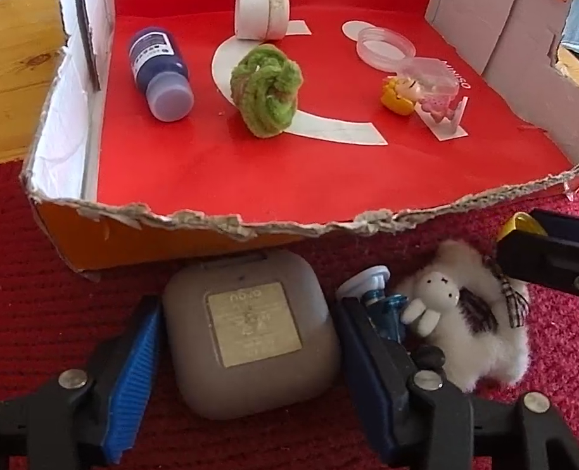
larger camera distance the spot at pixel (201, 16) or the spot at pixel (564, 328)	The spot at pixel (201, 16)
larger camera distance the spot at pixel (89, 45) or the spot at pixel (348, 6)	The spot at pixel (348, 6)
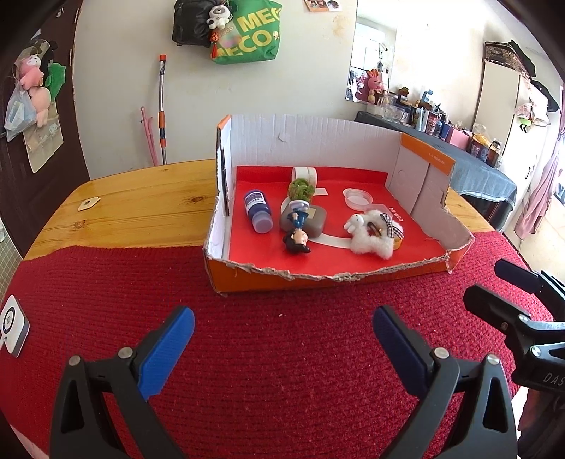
larger camera distance the spot at pixel (320, 242) or the spot at pixel (356, 412)	The spot at pixel (320, 242)
larger camera distance the spot at pixel (276, 184) or the spot at pixel (366, 233)	The spot at pixel (276, 184)
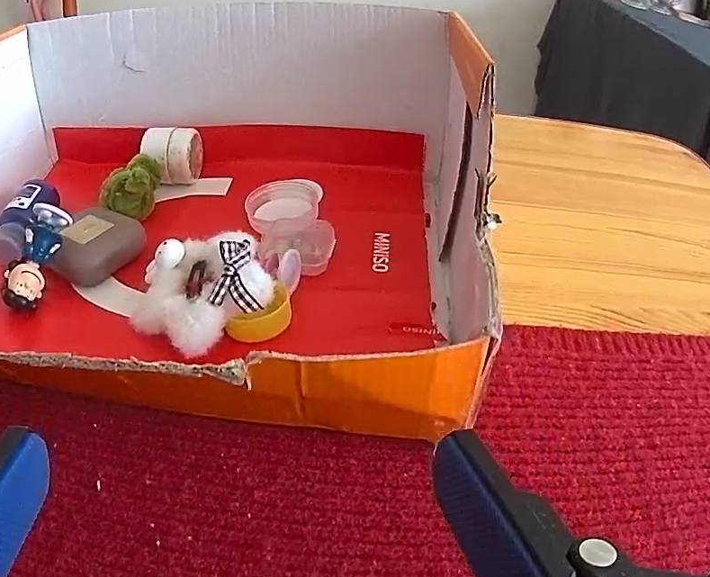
larger camera distance the spot at pixel (601, 21) or the spot at pixel (470, 157)	The spot at pixel (601, 21)
larger camera distance the spot at pixel (514, 323) or the spot at pixel (101, 572)	The spot at pixel (514, 323)
